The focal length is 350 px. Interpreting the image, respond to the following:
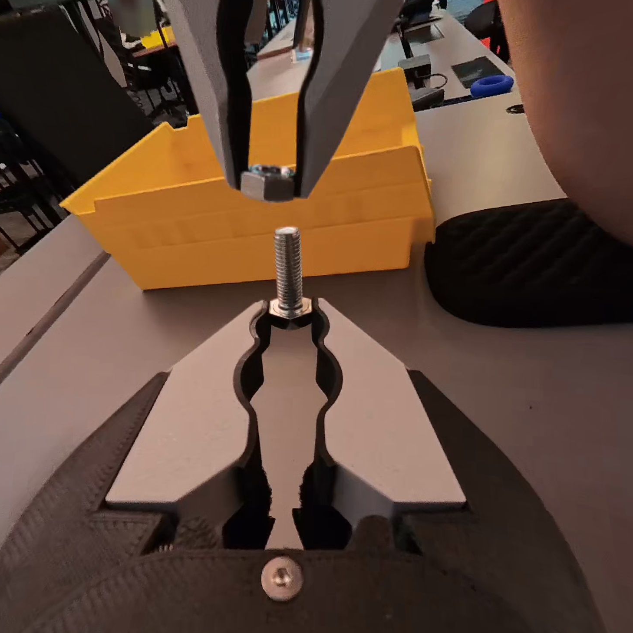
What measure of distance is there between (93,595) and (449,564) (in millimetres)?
53

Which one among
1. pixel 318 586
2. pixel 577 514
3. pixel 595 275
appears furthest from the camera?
pixel 595 275

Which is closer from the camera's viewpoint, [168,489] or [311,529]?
[168,489]

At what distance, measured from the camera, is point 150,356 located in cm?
27.7

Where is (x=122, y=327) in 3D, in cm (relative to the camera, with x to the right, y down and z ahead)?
(-18.3, 1.1, 31.4)

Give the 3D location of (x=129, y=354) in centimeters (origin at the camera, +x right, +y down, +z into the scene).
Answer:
(-16.1, 3.4, 28.5)

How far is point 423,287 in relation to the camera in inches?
11.11

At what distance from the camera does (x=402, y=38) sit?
3.905 ft

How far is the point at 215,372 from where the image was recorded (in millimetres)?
93

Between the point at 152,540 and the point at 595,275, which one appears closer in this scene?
the point at 152,540

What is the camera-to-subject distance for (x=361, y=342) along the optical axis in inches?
4.24

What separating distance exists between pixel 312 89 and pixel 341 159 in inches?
5.65

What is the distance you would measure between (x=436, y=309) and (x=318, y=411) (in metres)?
0.117

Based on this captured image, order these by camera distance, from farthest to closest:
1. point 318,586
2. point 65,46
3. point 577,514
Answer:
point 65,46 > point 577,514 > point 318,586

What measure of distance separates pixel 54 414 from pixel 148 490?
0.836 feet

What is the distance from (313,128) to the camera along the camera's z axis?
0.326 feet

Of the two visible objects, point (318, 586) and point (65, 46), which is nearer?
point (318, 586)

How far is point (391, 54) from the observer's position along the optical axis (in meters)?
1.090

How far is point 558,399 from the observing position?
196mm

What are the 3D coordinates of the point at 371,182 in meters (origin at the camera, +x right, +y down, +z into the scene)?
(0.035, -0.088, 0.242)

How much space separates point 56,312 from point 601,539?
459mm

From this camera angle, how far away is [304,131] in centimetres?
10.0

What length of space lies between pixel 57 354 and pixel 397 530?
1.136ft
